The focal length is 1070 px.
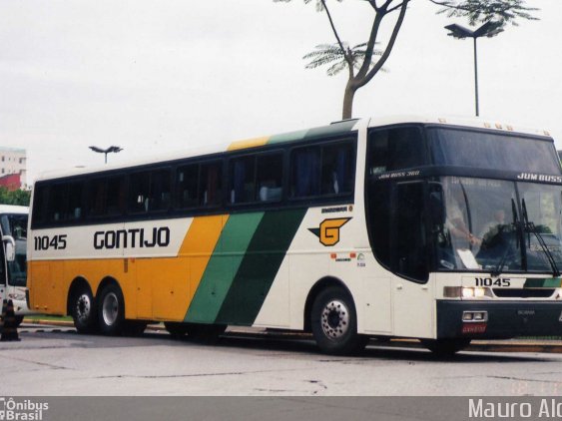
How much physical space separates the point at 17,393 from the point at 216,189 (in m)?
8.68

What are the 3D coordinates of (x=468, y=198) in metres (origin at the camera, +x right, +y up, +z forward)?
(2.62, 0.17, 14.85)

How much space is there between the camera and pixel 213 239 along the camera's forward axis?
62.2 ft

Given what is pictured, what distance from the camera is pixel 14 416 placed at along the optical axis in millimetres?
9243

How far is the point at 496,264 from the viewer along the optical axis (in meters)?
14.7

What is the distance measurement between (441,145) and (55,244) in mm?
11654

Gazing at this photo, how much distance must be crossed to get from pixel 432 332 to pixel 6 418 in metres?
7.00

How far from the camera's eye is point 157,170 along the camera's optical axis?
819 inches

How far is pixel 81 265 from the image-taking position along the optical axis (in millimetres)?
22982

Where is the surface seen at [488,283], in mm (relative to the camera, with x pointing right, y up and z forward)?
(2855, -1009, 14634)

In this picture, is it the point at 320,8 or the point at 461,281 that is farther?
the point at 320,8

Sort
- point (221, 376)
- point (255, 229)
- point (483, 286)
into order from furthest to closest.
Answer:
point (255, 229) > point (483, 286) > point (221, 376)

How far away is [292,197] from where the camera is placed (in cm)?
1708

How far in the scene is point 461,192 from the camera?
14.8 m

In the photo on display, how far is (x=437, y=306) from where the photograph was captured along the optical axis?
1452cm

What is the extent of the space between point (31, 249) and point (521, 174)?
13.3 meters

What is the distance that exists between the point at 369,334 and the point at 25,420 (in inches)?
290

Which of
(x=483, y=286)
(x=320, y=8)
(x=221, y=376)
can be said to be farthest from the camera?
(x=320, y=8)

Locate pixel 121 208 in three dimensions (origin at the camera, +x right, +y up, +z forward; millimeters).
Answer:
(-3254, 51, 21781)

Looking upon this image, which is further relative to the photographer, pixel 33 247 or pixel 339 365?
pixel 33 247

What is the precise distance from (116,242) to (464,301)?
9.47m

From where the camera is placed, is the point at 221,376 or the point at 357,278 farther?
the point at 357,278

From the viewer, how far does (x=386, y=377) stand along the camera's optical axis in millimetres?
12125
